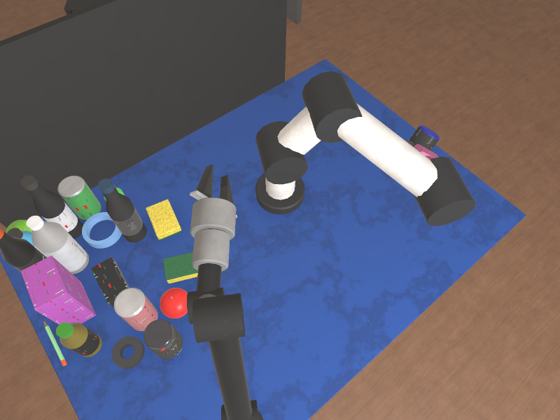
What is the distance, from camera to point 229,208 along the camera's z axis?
0.762 m

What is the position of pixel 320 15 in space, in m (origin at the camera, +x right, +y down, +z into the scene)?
(0.266, -1.260, 2.625)

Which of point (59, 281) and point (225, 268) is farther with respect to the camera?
point (59, 281)

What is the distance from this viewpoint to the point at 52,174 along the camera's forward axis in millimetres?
1338

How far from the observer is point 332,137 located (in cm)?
90.4

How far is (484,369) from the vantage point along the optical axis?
4.985 feet

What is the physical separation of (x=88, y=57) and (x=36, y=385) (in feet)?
3.836

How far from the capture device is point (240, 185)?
3.857 feet

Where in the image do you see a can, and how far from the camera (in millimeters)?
(135, 309), 862 millimeters

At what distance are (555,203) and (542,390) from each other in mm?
875

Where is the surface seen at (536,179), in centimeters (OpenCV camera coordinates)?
(125.1, -14.8, 197.4)

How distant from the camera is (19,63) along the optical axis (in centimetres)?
103.4

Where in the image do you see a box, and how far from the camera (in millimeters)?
(110,279), 984 millimeters

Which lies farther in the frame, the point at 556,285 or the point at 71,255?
the point at 556,285

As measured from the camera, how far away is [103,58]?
3.848ft

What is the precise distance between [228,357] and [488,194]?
952 millimetres

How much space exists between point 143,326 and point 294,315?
352 mm

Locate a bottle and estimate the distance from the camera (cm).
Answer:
(52, 206), 96.0 cm

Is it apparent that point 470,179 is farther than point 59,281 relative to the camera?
Yes

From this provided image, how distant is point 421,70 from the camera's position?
2.368m
